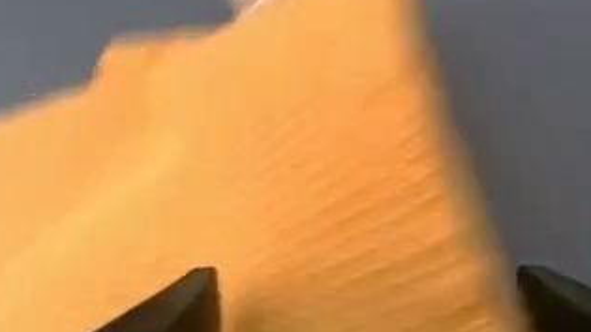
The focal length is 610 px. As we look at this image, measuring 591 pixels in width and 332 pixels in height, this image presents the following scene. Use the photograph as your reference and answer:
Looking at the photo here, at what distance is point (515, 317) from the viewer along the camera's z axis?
4.42 inches

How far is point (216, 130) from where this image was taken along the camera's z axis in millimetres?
157

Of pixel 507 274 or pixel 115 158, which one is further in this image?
pixel 115 158

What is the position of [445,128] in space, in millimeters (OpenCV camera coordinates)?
(35, -9, 143)

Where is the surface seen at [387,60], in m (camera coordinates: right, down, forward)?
(0.023, -0.026, 0.150)

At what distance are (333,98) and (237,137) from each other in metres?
0.026

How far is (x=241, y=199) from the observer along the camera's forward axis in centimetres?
14.3

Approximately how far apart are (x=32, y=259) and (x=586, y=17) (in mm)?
153

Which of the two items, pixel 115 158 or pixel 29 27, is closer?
pixel 115 158

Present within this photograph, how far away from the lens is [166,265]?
0.140m

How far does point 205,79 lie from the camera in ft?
0.548

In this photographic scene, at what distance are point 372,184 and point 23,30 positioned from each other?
15.0cm

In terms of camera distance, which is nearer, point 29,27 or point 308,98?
point 308,98

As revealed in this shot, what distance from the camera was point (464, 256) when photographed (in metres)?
0.117

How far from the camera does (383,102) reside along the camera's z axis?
0.471 ft

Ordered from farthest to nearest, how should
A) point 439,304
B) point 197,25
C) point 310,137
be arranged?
point 197,25
point 310,137
point 439,304

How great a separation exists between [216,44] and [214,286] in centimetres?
8.9

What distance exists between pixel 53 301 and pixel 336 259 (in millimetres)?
72

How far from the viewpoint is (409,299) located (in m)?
0.115

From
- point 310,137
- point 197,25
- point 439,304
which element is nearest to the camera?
point 439,304

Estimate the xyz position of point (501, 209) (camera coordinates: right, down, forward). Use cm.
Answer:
(4.4, 0.9, 12.7)

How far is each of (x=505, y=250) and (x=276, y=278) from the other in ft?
0.156

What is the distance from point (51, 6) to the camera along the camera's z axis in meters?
0.221
